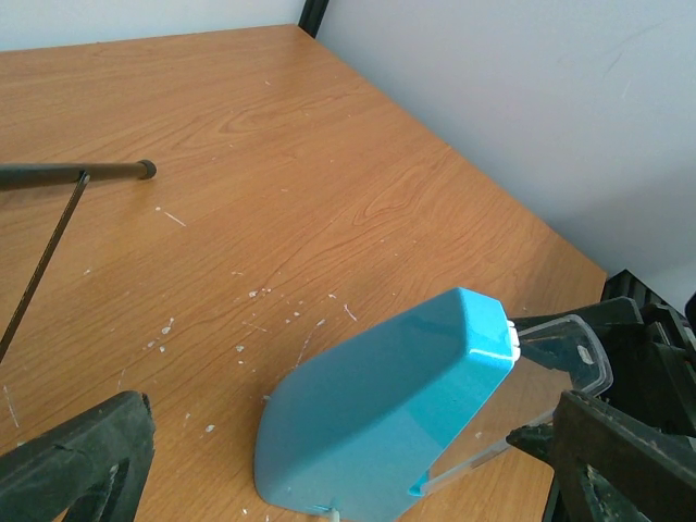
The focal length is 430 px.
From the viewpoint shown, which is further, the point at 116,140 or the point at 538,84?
the point at 538,84

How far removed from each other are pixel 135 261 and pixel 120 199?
7.2cm

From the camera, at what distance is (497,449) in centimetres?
22.2

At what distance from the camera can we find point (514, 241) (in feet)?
2.05

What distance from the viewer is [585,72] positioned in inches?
24.00

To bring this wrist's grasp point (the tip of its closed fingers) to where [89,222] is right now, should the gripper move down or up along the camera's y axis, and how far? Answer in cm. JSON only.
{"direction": "up", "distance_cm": 6.9}

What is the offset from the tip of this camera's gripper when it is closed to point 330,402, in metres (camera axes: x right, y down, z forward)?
(-0.010, 0.045, 0.146)

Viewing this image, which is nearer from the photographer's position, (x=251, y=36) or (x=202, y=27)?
(x=202, y=27)

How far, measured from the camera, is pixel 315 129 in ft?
1.95

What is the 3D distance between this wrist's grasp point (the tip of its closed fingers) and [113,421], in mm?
48

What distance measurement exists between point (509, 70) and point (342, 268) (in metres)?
0.46

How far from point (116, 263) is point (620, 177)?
688 millimetres

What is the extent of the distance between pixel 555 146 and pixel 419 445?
610 mm

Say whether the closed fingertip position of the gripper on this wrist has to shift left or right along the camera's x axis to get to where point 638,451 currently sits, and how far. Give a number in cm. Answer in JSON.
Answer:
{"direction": "right", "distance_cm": 4.4}

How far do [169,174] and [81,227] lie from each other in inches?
4.21

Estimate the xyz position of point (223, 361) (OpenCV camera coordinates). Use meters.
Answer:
(-0.096, 0.079, 0.338)

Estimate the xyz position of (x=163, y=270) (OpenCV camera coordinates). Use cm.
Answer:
(-15.6, 0.7, 36.6)

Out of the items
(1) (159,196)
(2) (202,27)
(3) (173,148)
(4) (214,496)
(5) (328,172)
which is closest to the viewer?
(4) (214,496)

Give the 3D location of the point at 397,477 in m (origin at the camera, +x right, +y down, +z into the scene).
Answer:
(0.031, 0.126, 0.248)

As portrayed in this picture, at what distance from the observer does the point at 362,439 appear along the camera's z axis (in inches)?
8.71

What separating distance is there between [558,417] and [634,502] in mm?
24

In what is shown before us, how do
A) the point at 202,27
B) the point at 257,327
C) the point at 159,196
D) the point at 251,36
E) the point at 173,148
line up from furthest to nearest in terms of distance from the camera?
the point at 251,36 → the point at 202,27 → the point at 173,148 → the point at 159,196 → the point at 257,327

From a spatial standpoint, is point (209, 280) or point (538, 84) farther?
point (538, 84)

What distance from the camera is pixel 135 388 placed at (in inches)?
11.80

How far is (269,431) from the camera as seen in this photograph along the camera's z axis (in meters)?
0.29

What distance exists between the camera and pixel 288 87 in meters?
0.63

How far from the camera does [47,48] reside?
18.67 inches
